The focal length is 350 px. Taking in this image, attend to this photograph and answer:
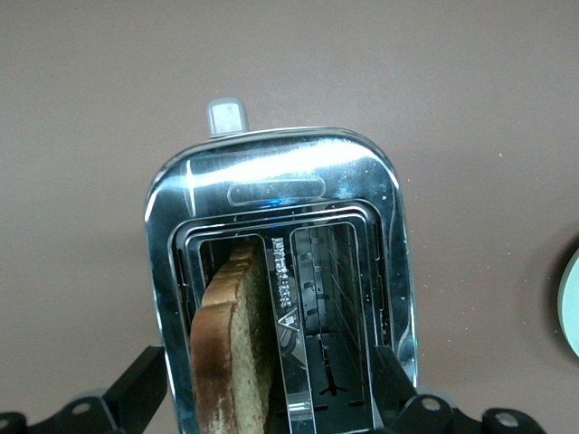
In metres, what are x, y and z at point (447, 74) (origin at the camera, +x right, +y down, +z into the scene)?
(0.164, -0.155, 0.369)

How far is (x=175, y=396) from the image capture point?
0.21m

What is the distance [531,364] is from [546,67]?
1.115 feet

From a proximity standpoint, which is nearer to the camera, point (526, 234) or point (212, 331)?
point (212, 331)

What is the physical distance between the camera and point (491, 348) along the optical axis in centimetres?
41.1

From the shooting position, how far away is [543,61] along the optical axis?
0.37 meters

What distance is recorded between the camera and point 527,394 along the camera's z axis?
1.379ft

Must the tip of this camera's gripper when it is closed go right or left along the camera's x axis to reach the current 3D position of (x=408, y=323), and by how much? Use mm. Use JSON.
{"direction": "right", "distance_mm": 80}

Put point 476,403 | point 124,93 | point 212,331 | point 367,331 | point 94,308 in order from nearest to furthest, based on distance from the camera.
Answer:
point 212,331, point 367,331, point 124,93, point 94,308, point 476,403

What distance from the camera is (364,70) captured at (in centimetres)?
36.5

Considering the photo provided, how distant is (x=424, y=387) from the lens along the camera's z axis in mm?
414

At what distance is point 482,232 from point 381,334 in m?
0.25

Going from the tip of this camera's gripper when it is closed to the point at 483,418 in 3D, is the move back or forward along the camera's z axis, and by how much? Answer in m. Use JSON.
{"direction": "back", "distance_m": 0.064}

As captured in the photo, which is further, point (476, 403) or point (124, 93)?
point (476, 403)

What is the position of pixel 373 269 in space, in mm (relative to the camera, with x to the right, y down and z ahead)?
(47, 28, 204)

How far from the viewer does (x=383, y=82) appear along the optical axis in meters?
0.37

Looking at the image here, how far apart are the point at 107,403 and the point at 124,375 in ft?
0.04

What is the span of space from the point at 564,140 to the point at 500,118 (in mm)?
78

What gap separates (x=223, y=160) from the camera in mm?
191

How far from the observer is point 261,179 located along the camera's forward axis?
0.19 m

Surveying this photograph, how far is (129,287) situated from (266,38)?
0.997 feet

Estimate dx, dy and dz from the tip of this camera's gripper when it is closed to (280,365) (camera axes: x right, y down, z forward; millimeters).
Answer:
(2, 29, 55)

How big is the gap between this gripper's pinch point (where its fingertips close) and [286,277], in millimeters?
49

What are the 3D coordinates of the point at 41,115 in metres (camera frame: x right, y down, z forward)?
(-0.259, -0.109, 0.358)

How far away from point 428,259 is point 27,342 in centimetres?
45.9

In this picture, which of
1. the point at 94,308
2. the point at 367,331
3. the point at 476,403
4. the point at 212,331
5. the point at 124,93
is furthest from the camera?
the point at 476,403

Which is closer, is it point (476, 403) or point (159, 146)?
point (159, 146)
